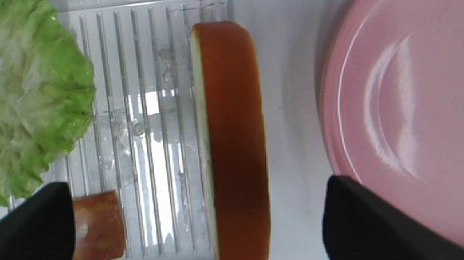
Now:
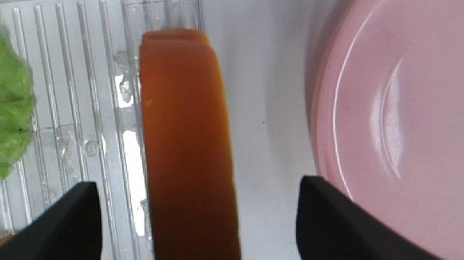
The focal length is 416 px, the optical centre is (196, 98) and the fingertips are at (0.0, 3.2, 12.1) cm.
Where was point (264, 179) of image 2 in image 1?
[282, 155]
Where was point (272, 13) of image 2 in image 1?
[287, 18]
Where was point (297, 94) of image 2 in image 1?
[308, 83]
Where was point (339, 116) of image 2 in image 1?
[342, 101]
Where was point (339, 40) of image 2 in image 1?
[341, 37]
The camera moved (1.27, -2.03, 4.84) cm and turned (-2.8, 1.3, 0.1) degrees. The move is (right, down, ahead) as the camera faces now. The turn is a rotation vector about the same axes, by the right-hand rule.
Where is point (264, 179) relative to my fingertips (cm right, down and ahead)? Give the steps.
Match in image 1: (282, 155)
Lens distortion: small
Without the rotation = (282, 155) rotated by (2.8, -1.3, -0.1) degrees = (272, 134)
Parallax in y = 134 - 179 = -45 px
Pixels from centre = 134 - 98 = 36 px
Depth = (focal length * move down - pixels from centre * move ahead) / parallax = (416 * (-2.03) - 36 * 4.84) / (-45) = (-844.48 - 174.24) / (-45) = -1018.72 / (-45) = 22.6 cm
Right of the camera = (x - centre x) * depth / focal length = (264 - 196) * 22.6 / 416 = 3.7 cm
Down from the camera = (y - centre y) * depth / focal length = (179 - 98) * 22.6 / 416 = 4.4 cm
From the fingertips = (right, down, depth) - fingertips = (3.7, 4.4, 22.6) - (0.0, 3.2, 12.1) = (3.7, 1.2, 10.5) cm
If I closed now, would that point be between the fingertips? no
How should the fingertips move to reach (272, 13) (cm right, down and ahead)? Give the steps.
Match in image 1: (287, 18)
Lens distortion: small
Without the rotation = (287, 18) rotated by (2.8, -1.3, -0.1) degrees = (278, -3)
Parallax in y = -3 - 13 = -16 px
Pixels from centre = -3 - 98 = -101 px
Depth = (focal length * move down - pixels from centre * move ahead) / parallax = (416 * (-2.03) - (-101) * 4.84) / (-16) = (-844.48 - (-488.84)) / (-16) = -355.64 / (-16) = 22.2 cm
Right of the camera = (x - centre x) * depth / focal length = (272 - 196) * 22.2 / 416 = 4.1 cm
Down from the camera = (y - centre y) * depth / focal length = (13 - 98) * 22.2 / 416 = -4.5 cm
From the fingertips = (right, down, depth) - fingertips = (4.1, -4.5, 22.2) - (0.0, 3.2, 12.1) = (4.1, -7.7, 10.1) cm
If I closed now, would that point be between the fingertips? no
